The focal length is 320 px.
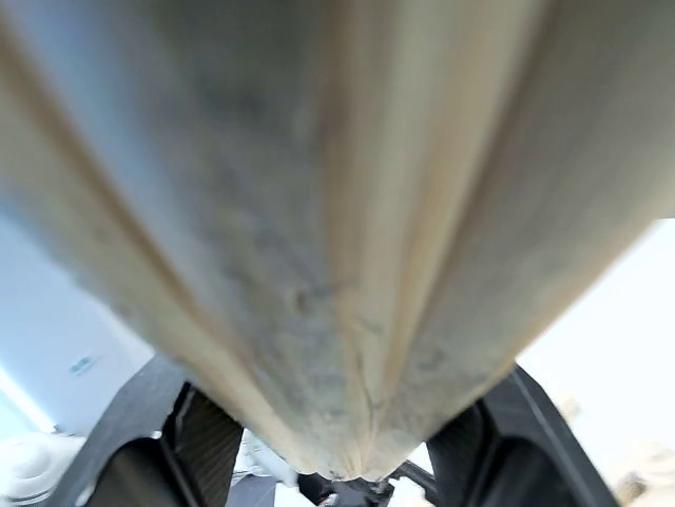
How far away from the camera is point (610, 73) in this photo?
34 millimetres

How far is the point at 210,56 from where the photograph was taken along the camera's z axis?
0.112 feet

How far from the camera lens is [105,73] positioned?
0.119 feet

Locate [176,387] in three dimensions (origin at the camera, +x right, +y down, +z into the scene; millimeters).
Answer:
(-30, 22, 61)

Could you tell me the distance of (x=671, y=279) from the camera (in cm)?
35.2

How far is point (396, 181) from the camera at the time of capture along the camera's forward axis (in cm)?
4.0

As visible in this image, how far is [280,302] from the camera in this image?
5.0 centimetres

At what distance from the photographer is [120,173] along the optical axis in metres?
0.042

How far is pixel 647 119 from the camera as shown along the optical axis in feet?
0.115

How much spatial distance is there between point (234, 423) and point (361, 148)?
66mm

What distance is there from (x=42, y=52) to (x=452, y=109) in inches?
1.85

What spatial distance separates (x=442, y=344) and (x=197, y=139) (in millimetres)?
48

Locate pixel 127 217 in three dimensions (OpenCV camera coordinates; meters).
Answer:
(-0.029, -0.008, 0.045)

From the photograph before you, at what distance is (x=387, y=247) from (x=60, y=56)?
0.044 metres

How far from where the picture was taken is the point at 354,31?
33 mm

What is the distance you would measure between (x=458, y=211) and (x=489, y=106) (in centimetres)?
1.2

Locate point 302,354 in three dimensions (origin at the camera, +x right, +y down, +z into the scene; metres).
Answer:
(-0.006, 0.014, 0.057)

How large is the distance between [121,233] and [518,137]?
0.173 ft
